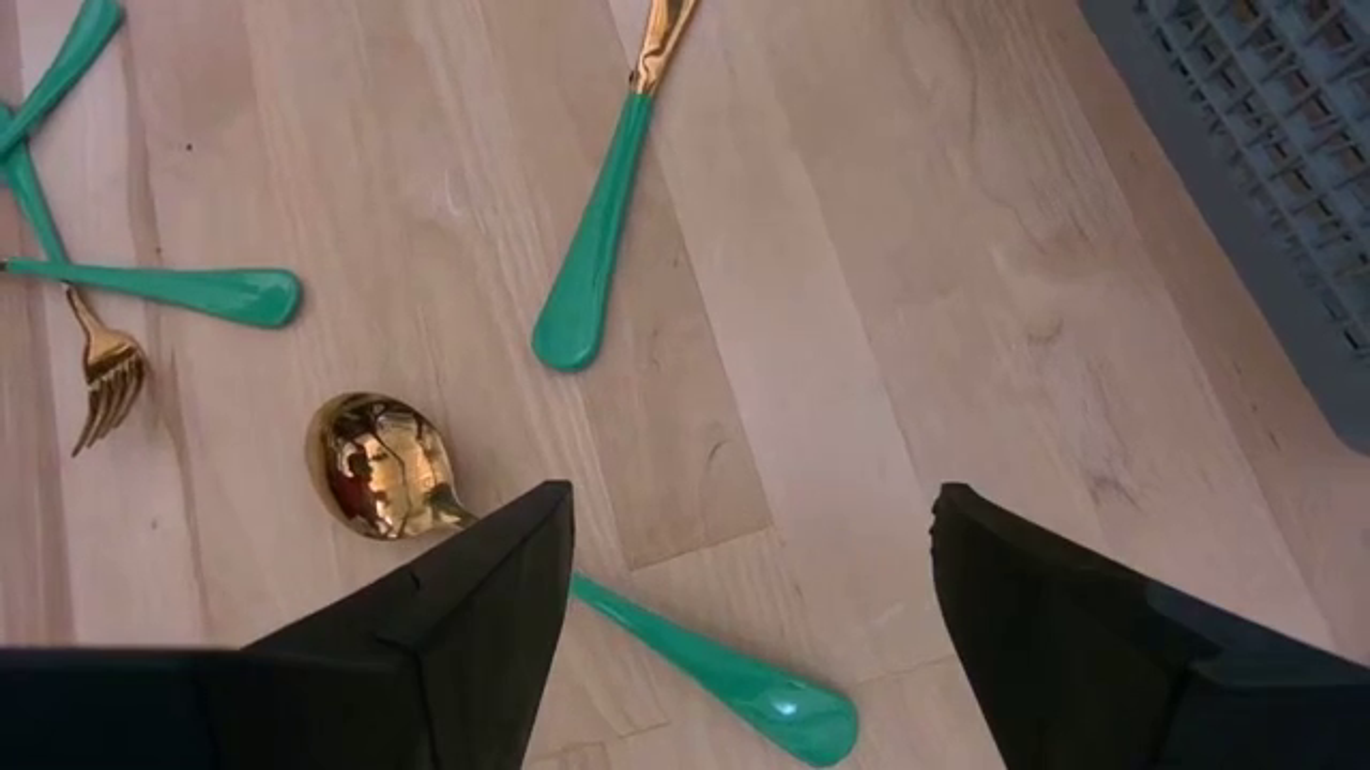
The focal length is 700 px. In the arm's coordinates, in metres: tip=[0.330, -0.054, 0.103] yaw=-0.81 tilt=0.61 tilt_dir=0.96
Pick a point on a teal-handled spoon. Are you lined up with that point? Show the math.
Teal-handled spoon: pixel (386, 465)
Spot straight below the gripper: (771, 528)
Offset right in the image ≈ -0.120 m
Offset up in the image ≈ 0.020 m
Image right, in the arm's axes = (cos(yaw), sin(yaw)) = (cos(-0.81), sin(-0.81)) = (0.689, -0.724)
Image up, in the arm's axes = (-sin(yaw), cos(yaw)) = (0.724, 0.689)
Move = offset right · image right + offset up · image up = -0.120 · (0.689, -0.724) + 0.020 · (0.724, 0.689) = (-0.068, 0.101) m
New position = tip + move = (0.330, -0.054) + (-0.068, 0.101) = (0.262, 0.047) m
Distance to move = √((-0.068)² + 0.101²) = 0.122 m
Lined up (within 0.02 m)? 0.122 ≥ 0.02, so no
